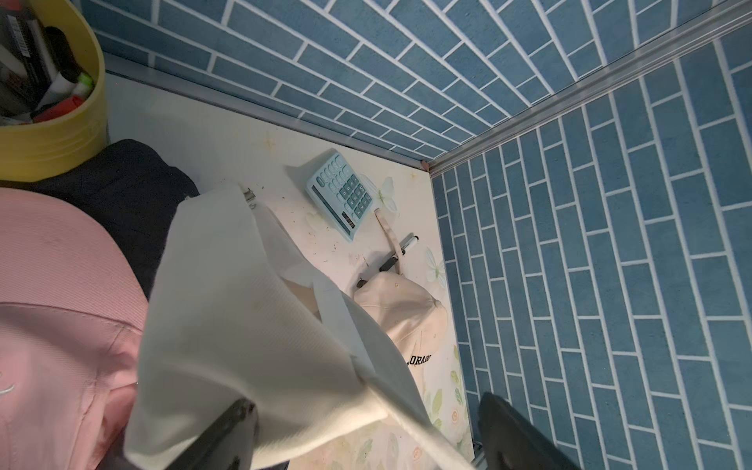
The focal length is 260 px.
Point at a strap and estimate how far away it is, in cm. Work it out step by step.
Location: (380, 216)
Opposite edges: (379, 208), (401, 266)
Apparent size = √((401 − 379)² + (266 − 208)²) = 62 px
Actual size ≈ 13.0 cm
Distance = focal length × actual size / apparent size = 260 × 13.0 / 62 = 54.5 cm
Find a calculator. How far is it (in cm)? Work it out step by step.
Location: (335, 190)
Opposite edges: (320, 168), (361, 222)
Apparent size = √((361 − 320)² + (222 − 168)²) = 68 px
Actual size ≈ 11.9 cm
Distance = focal length × actual size / apparent size = 260 × 11.9 / 68 = 45.5 cm
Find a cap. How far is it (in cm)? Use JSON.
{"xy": [71, 296], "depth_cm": 19.8}
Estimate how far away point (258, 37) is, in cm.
33.0
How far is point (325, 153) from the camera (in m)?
0.498
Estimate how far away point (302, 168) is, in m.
0.458
